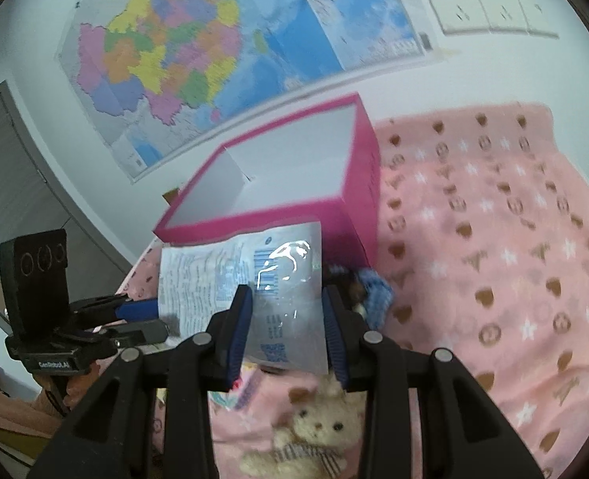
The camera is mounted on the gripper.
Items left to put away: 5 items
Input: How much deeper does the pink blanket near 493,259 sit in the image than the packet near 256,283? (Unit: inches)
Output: 2.1
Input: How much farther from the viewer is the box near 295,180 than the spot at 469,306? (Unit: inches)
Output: 10.1
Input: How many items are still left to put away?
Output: 5 items
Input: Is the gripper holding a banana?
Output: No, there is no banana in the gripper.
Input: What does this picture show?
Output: A black gripper holds a shiny, pale packet over a pink patterned blanket, with a pink and white open box behind it and a colourful map on the wall.
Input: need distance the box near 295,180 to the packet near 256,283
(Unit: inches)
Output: 12.8
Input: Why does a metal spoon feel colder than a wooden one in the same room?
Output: Metal conducts heat away from your hand faster than wood does.
